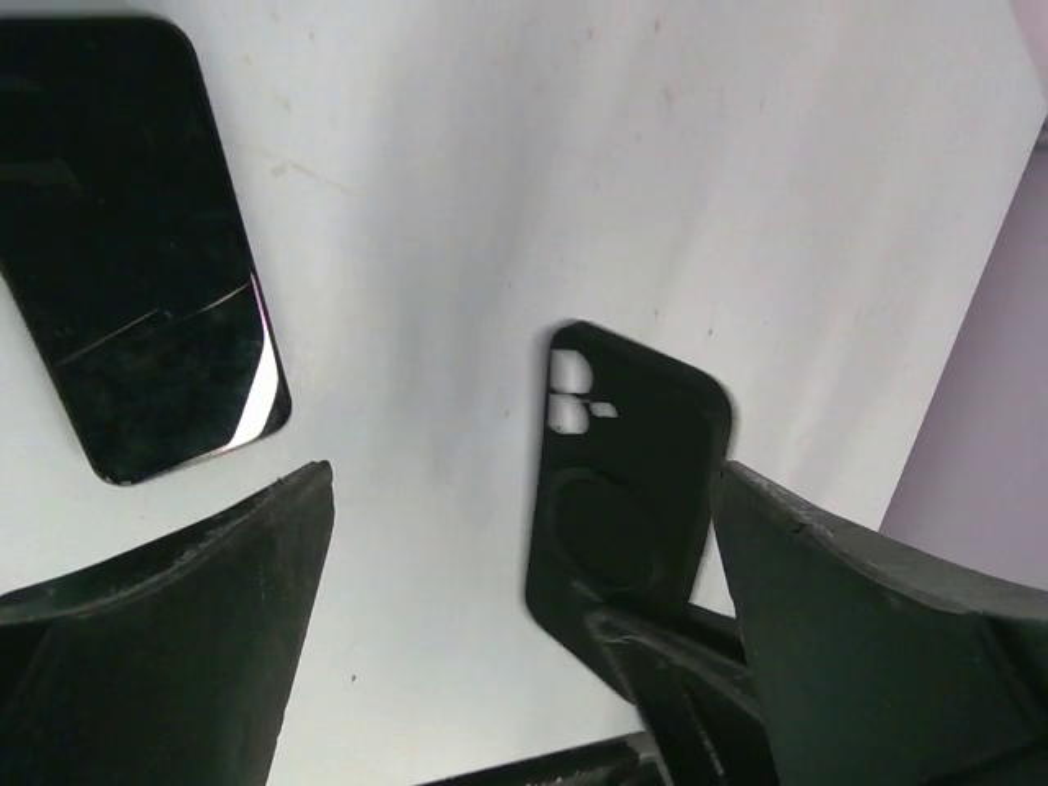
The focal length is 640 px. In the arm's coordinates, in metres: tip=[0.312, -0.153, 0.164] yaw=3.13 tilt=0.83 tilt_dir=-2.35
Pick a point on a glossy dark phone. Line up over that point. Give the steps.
Glossy dark phone: at (128, 269)
Going straight down, the gripper lands at: (306, 339)
Offset right in the image ≈ -0.059 m
Offset up in the image ≈ 0.035 m
Image right, in the arm's axes = (cos(yaw), sin(yaw)) = (cos(3.13), sin(3.13)) = (-1.000, 0.012)
Image up, in the arm's axes = (-sin(yaw), cos(yaw)) = (-0.012, -1.000)
Move = offset right * image right + offset up * image up = -0.059 * (-1.000, 0.012) + 0.035 * (-0.012, -1.000) = (0.059, -0.036) m
Target = tip + move = (0.312, -0.153) + (0.059, -0.036) = (0.371, -0.189) m
Distance to move = sqrt(0.059^2 + (-0.036)^2) = 0.069 m
Lined up before the move (within 0.02 m)? 0.069 >= 0.02, so no
